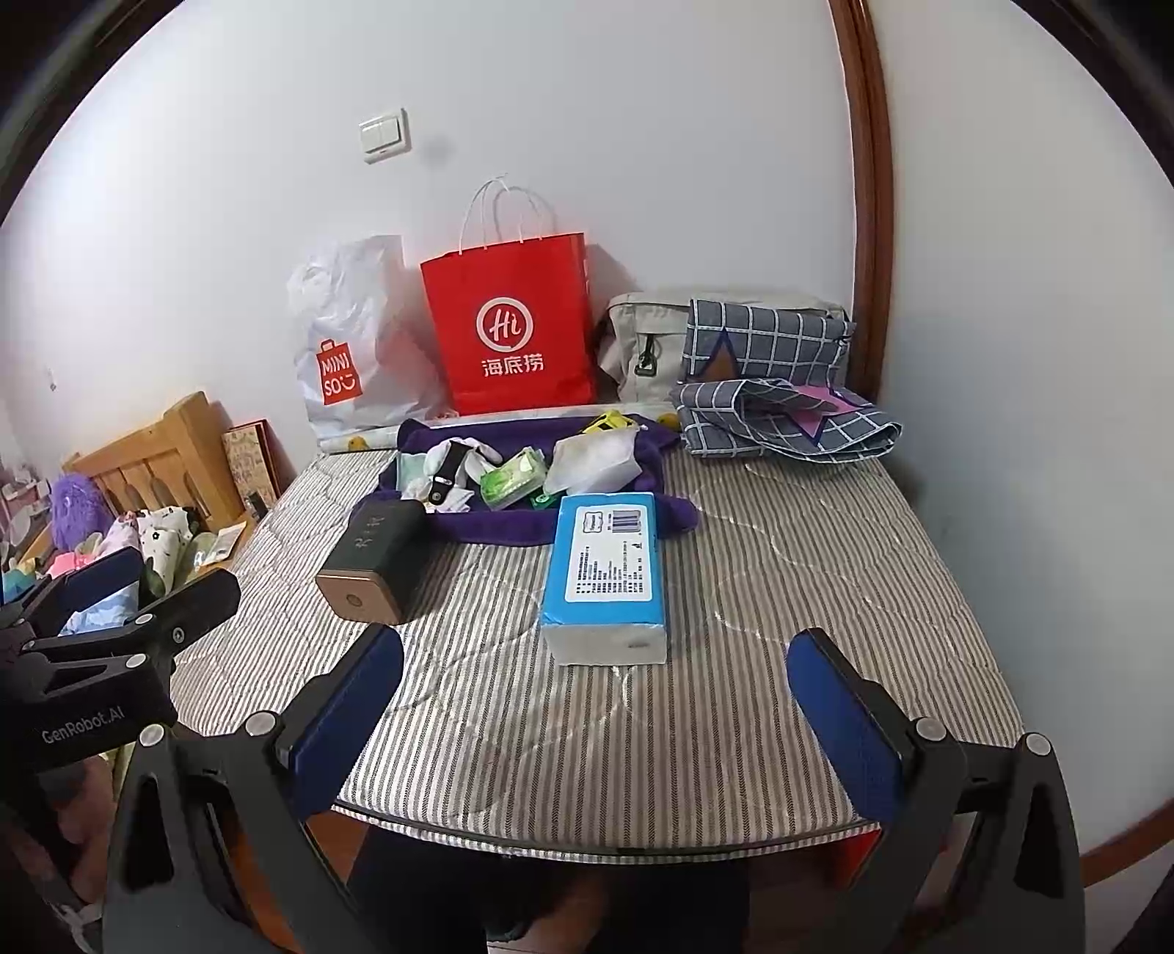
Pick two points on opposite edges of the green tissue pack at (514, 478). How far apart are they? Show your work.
Real span ≈ 8.5 cm
Edges: (482, 499), (543, 460)
Span in pixels = √((543 − 482)² + (499 − 460)²) = 72 px
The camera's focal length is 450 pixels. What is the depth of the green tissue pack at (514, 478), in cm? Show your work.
Distance = focal length × real span ÷ span in pixels = 450 × 8.5 ÷ 72 = 53.1 cm
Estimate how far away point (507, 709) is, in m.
0.32
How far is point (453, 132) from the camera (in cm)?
52.5
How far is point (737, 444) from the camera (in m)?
0.53
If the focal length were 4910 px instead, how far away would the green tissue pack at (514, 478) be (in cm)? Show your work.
Distance = focal length × real span ÷ span in pixels = 4910 × 8.5 ÷ 72 = 579.7 cm
